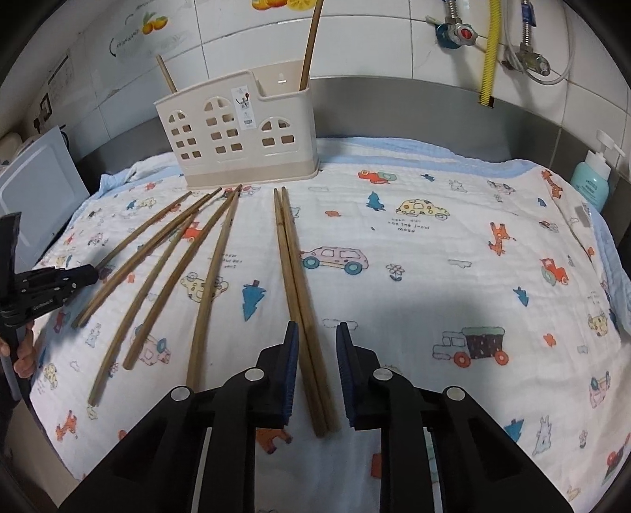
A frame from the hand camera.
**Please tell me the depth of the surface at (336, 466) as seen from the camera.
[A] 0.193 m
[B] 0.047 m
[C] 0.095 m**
[C] 0.095 m

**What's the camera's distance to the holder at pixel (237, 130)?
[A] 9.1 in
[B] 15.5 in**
[A] 9.1 in

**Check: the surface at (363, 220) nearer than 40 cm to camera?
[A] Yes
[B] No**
[A] Yes

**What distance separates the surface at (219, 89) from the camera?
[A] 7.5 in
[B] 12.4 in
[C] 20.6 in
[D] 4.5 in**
[A] 7.5 in

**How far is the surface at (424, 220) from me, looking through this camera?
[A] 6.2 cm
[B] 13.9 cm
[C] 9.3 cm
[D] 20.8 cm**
[D] 20.8 cm

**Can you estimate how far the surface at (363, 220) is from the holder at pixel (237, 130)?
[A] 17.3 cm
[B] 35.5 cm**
[A] 17.3 cm

